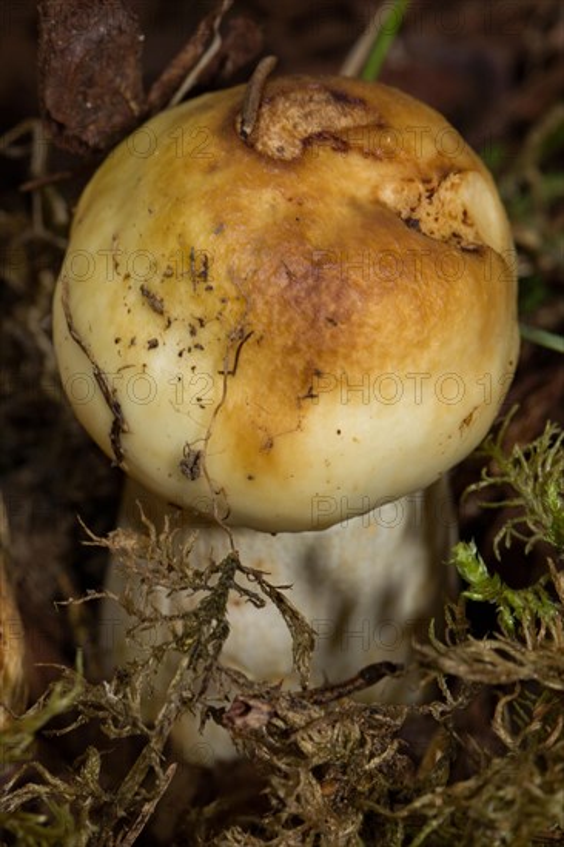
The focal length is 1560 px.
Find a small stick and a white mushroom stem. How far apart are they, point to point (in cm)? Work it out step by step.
Small stick: pixel (255, 94), depth ≈ 13.7 cm
White mushroom stem: pixel (327, 587), depth ≈ 15.2 cm
Gap across the image ≈ 4.5 cm
Depth gap = 15.2 − 13.7 = 1.5 cm
Straight-line distance = √(gap across the image² + depth gap²) = √(4.5² + 1.5²) = 4.7 cm
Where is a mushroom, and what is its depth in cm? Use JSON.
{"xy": [295, 344], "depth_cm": 12.9}
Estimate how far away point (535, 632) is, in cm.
13.5
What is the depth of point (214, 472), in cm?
13.2
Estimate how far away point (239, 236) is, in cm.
13.1
